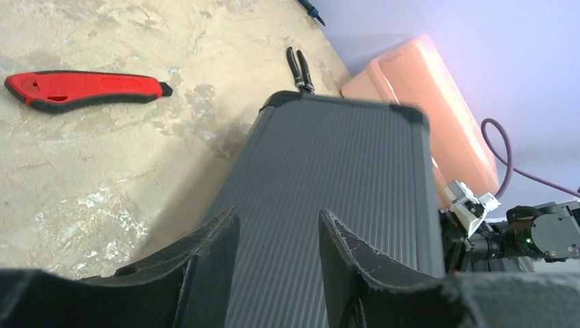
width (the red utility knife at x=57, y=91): 1.4 inches
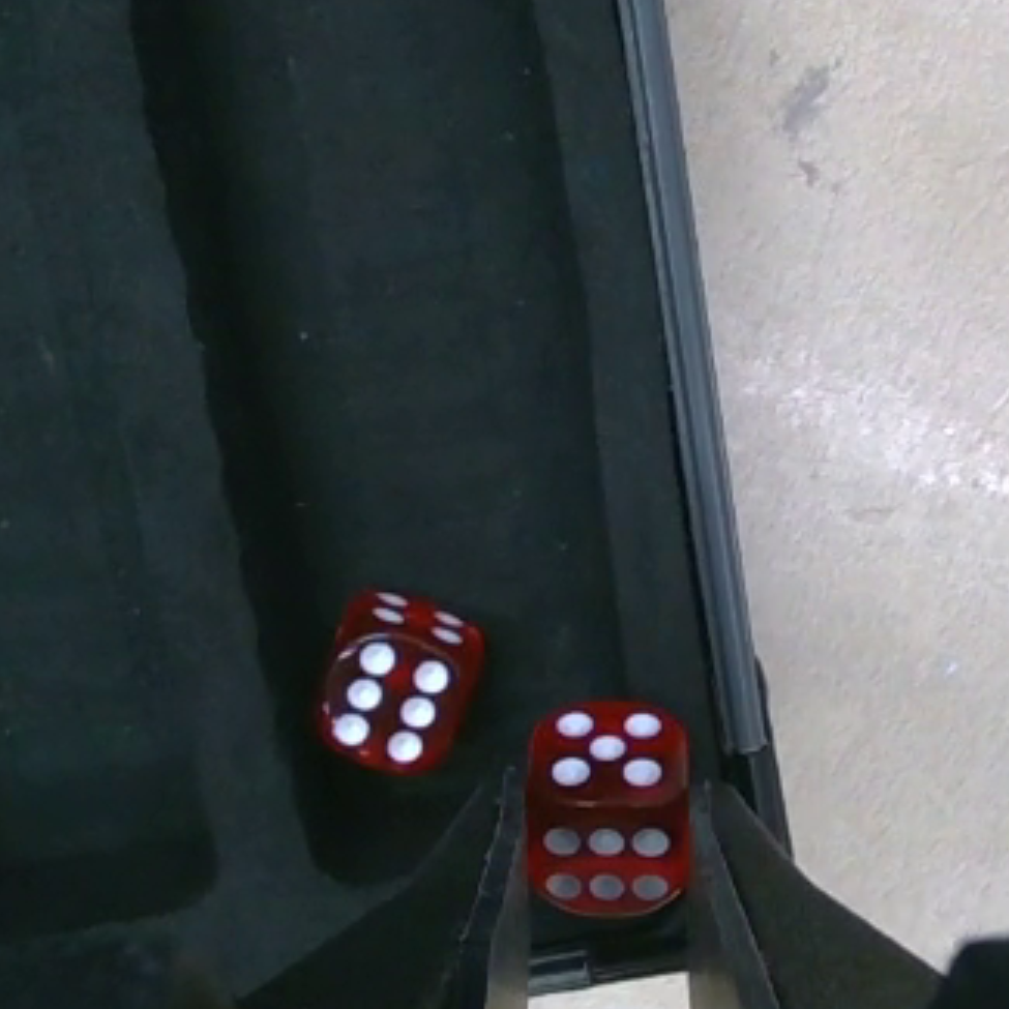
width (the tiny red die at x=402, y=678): 0.7 inches
